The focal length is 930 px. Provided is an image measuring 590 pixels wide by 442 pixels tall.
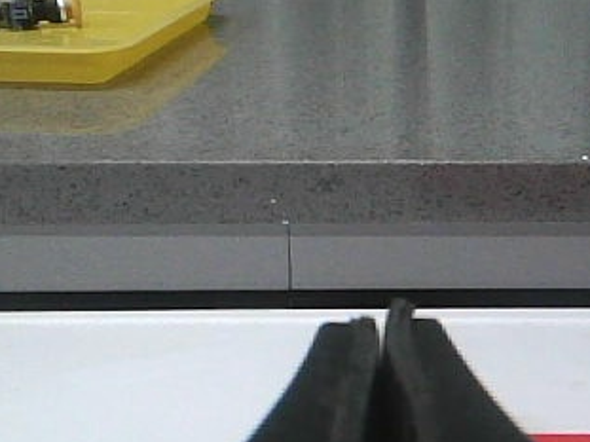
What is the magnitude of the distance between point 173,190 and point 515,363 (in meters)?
0.22

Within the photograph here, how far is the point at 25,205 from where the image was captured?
0.57 meters

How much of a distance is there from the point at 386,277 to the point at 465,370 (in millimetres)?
473

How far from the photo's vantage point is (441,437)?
0.09 meters

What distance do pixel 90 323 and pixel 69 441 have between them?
0.12 meters

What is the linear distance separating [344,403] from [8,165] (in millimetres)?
490

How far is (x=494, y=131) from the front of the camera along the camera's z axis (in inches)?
23.05

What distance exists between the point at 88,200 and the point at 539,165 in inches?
10.43

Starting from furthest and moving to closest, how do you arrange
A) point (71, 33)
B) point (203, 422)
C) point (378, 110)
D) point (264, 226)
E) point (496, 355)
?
point (71, 33)
point (378, 110)
point (264, 226)
point (496, 355)
point (203, 422)

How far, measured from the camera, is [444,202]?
1.777 ft

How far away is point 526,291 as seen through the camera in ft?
1.89

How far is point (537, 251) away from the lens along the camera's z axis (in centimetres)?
55.9

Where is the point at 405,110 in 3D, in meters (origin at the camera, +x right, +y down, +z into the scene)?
(0.076, -0.076, 0.634)

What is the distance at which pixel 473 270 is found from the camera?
22.43 inches

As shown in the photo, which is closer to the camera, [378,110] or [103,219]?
[103,219]

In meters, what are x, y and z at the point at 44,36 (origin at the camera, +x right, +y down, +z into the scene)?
(-0.235, -0.174, 0.897)

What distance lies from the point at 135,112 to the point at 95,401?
0.23 metres

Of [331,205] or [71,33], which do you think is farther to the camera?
[71,33]

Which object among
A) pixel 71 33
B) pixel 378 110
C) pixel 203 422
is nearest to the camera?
pixel 203 422

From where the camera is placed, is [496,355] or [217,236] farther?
[217,236]

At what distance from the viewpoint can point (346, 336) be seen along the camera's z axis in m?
0.12

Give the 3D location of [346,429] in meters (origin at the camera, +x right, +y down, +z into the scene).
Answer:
(0.005, 0.021, 0.093)

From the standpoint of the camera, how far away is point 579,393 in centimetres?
48.0
